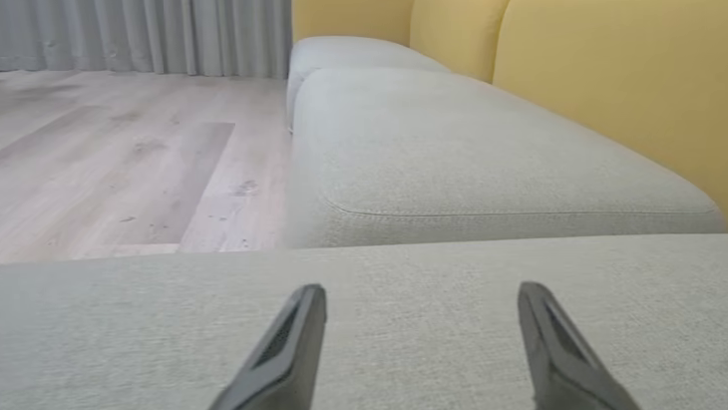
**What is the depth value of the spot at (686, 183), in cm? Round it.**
about 65 cm

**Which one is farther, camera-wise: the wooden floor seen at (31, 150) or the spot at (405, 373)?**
the wooden floor seen at (31, 150)

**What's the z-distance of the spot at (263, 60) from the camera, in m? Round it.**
about 3.51 m

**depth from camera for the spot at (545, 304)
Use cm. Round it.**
about 9 cm

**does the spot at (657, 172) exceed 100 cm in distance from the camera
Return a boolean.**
false

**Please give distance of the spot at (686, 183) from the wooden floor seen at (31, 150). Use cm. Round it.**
about 195 cm

